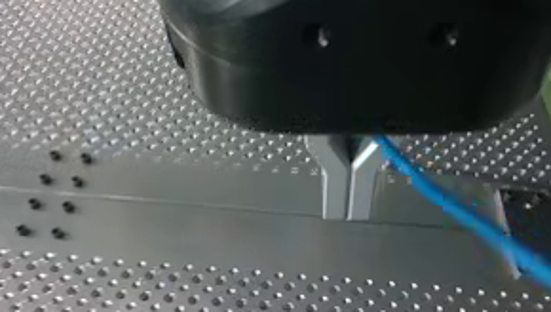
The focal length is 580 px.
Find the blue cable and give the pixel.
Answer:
(512, 246)

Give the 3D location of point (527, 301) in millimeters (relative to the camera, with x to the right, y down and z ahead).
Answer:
(223, 129, 499)

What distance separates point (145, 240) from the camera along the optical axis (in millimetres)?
524

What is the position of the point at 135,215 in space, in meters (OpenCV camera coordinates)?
(-0.129, 0.056, 0.542)

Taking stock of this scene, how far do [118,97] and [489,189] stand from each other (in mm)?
409

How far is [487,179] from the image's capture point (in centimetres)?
59.3

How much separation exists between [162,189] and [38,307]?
15.1 cm

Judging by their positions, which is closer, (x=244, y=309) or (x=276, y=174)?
(x=244, y=309)

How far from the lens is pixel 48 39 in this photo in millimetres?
709

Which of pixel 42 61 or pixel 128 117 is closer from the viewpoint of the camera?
pixel 128 117

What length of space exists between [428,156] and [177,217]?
27.0 cm

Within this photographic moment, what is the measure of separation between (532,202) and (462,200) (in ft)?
0.232

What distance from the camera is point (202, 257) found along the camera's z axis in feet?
1.691

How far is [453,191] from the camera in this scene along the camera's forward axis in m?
0.580

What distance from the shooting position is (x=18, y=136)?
60.2 cm

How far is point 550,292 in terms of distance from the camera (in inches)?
19.95

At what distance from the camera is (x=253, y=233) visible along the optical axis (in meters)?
0.536

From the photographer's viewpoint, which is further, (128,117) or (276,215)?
(128,117)
